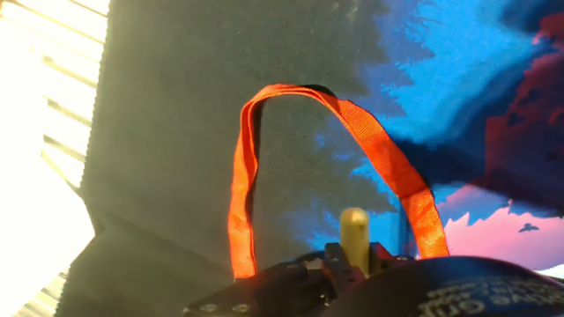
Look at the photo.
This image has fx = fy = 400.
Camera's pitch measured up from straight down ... 26°
